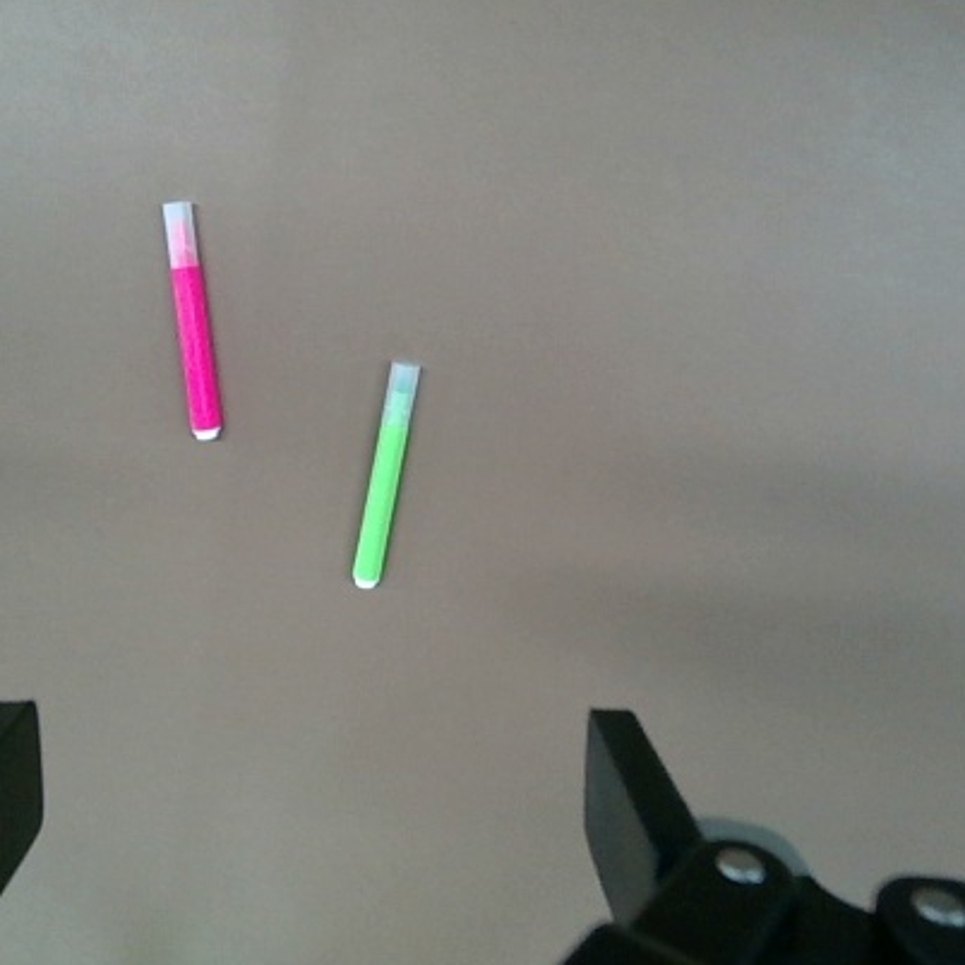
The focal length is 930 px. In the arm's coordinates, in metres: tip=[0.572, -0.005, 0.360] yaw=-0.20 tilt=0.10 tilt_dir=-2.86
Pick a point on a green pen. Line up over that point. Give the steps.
Green pen: at (404, 375)
Spot straight below the gripper: (414, 396)
Gap right in the image ≈ -0.006 m
Gap up in the image ≈ 0.012 m
Image right, in the arm's axes = (cos(yaw), sin(yaw)) = (cos(-0.20), sin(-0.20)) = (0.980, -0.199)
Image up, in the arm's axes = (-sin(yaw), cos(yaw)) = (0.199, 0.980)
Move = gap right × image right + gap up × image up = -0.006 × (0.980, -0.199) + 0.012 × (0.199, 0.980) = (-0.003, 0.013) m
Goal = tip + move = (0.572, -0.005) + (-0.003, 0.013) = (0.569, 0.008) m
Distance to move = √((-0.003)² + 0.013²) = 0.013 m
Lined up already (within 0.02 m)? 0.013 < 0.02, so yes
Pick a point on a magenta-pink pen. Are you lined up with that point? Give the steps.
Magenta-pink pen: at (195, 339)
Spot straight below the gripper: (414, 396)
Gap right in the image ≈ -0.120 m
Gap up in the image ≈ 0.034 m
Image right, in the arm's axes = (cos(yaw), sin(yaw)) = (cos(-0.20), sin(-0.20)) = (0.980, -0.199)
Image up, in the arm's axes = (-sin(yaw), cos(yaw)) = (0.199, 0.980)
Move = gap right × image right + gap up × image up = -0.120 × (0.980, -0.199) + 0.034 × (0.199, 0.980) = (-0.111, 0.057) m
Goal = tip + move = (0.572, -0.005) + (-0.111, 0.057) = (0.461, 0.052) m
Distance to move = √((-0.111)² + 0.057²) = 0.125 m
Lined up (within 0.02 m)? 0.125 ≥ 0.02, so no
